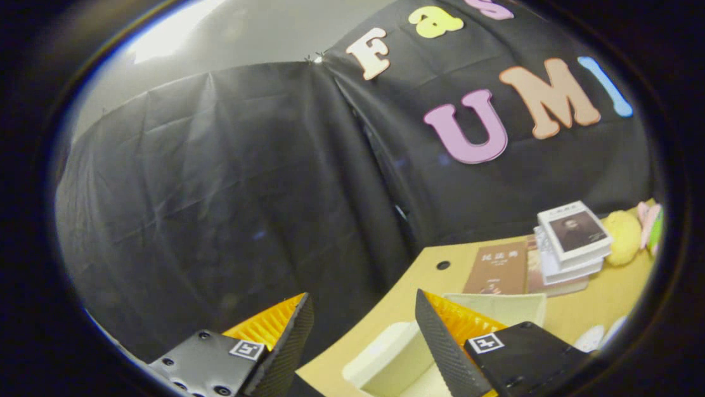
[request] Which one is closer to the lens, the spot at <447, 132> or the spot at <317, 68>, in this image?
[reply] spot at <447, 132>
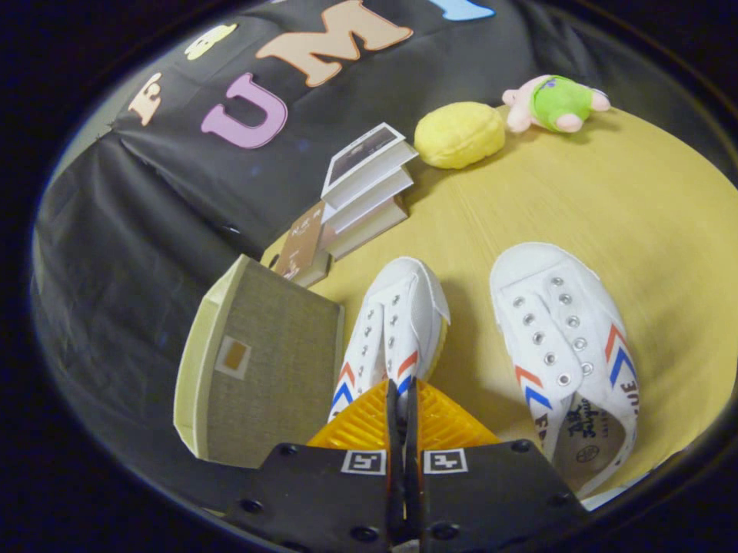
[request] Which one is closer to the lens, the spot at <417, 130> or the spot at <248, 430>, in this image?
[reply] spot at <248, 430>
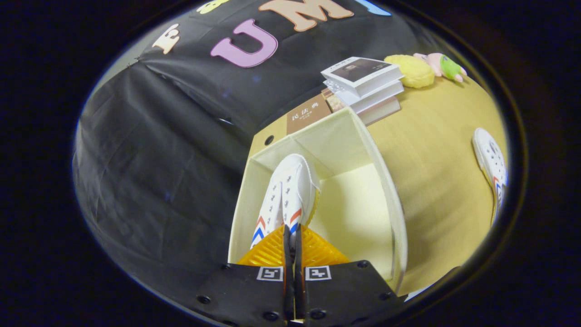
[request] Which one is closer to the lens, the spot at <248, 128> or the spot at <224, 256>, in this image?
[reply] spot at <224, 256>
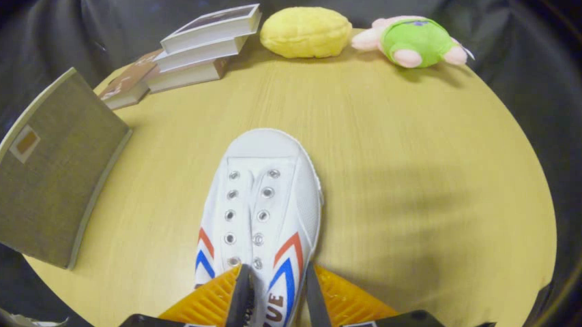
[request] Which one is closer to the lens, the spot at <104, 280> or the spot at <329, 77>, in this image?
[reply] spot at <104, 280>
